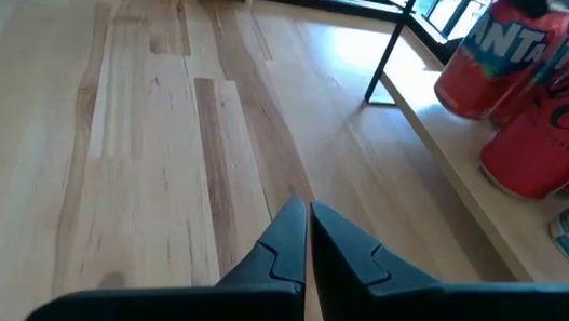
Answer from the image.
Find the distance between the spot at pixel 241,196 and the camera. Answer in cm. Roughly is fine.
28 centimetres

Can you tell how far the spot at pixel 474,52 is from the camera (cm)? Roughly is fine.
32 centimetres

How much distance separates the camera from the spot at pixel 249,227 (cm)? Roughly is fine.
26 centimetres

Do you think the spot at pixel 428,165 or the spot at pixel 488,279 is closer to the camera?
The spot at pixel 488,279

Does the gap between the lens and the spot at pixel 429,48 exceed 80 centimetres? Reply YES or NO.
NO

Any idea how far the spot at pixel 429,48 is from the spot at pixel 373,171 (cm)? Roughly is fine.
37 centimetres

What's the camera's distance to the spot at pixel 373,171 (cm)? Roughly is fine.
34 centimetres

